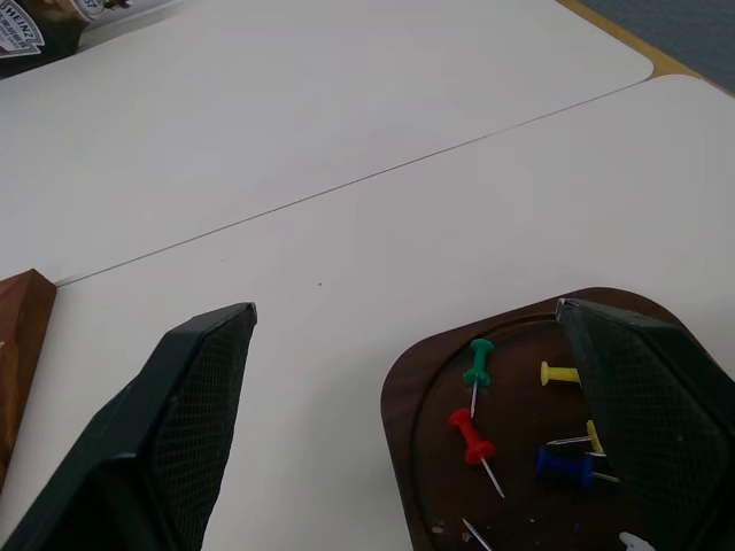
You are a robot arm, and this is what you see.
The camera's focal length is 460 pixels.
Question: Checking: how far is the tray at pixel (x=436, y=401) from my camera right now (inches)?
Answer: 5.7in

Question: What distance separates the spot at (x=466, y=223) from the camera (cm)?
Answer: 19.5cm

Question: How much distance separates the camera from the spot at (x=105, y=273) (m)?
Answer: 0.226m

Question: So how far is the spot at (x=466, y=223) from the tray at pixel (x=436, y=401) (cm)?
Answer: 8.3cm

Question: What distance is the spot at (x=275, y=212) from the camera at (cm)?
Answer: 22.8cm

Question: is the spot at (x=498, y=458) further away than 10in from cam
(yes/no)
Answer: no

